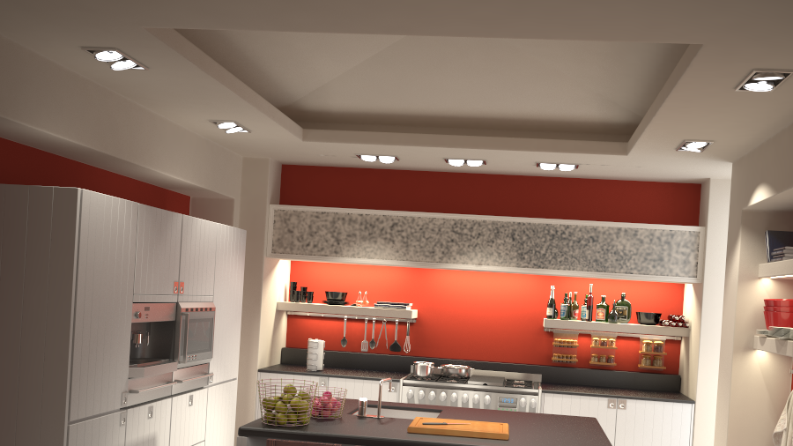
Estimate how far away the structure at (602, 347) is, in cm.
777.7
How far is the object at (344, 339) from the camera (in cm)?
806.6
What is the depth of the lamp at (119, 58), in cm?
430.8
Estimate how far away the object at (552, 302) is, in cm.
764.3
